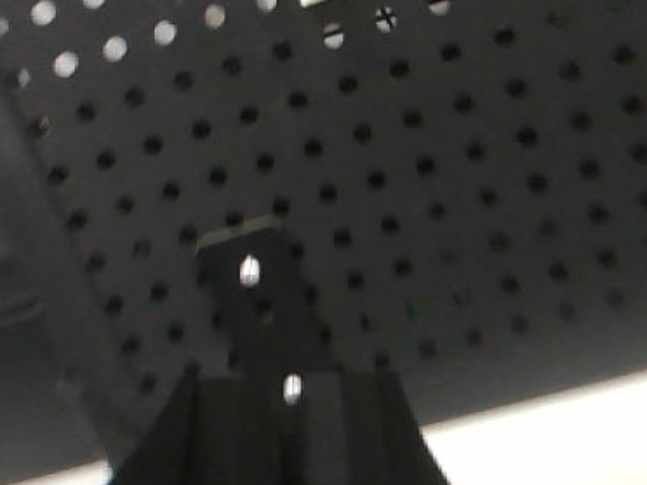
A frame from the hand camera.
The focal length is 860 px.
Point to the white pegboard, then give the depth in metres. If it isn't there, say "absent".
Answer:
absent
Along the viewing direction, how far away is the pegboard at <534, 150>? If it isn't there, say "absent".
Answer:
Somewhere near 0.273 m.
How far back from the lens is point <599, 268>?
Answer:
Looks like 0.289 m.
